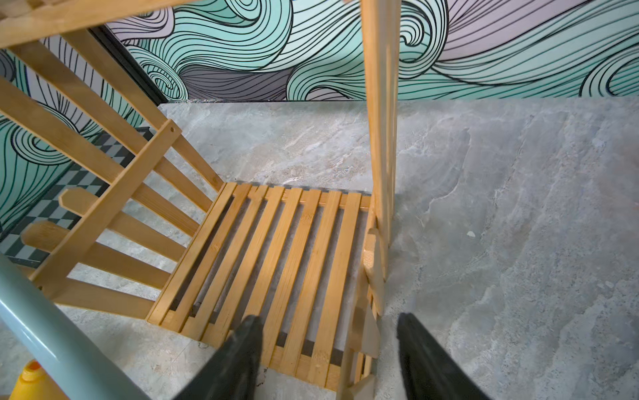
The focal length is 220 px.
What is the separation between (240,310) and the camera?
27.6 centimetres

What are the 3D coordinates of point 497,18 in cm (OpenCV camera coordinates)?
(24.9, -24.2, 32.5)

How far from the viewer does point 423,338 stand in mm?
77

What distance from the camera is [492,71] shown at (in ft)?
1.231

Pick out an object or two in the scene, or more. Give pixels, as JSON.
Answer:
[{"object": "corner post", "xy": [381, 120]}]

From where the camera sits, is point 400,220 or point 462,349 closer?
point 462,349

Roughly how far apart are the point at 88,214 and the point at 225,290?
15.9cm

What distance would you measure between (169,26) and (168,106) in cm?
17.1

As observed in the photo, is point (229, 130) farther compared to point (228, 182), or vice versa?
point (229, 130)

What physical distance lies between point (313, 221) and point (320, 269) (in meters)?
0.068

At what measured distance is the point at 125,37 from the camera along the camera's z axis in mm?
552

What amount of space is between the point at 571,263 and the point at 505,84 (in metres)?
0.289

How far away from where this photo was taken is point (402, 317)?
92 millimetres

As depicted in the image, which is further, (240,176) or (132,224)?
(240,176)

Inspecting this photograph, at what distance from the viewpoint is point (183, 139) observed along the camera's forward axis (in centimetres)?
30.2

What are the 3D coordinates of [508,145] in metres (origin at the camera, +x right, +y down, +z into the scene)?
(0.261, -0.069, 0.319)

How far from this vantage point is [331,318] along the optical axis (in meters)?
0.241

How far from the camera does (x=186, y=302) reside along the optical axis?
0.921 feet
